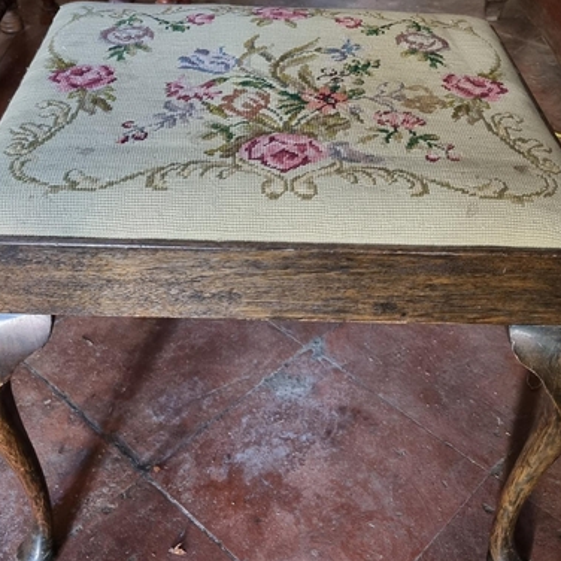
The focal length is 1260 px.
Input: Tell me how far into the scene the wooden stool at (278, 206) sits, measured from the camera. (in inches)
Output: 38.4 inches
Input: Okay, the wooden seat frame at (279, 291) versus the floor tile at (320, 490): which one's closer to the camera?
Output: The wooden seat frame
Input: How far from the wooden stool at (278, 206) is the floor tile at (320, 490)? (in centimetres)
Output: 40.8 centimetres
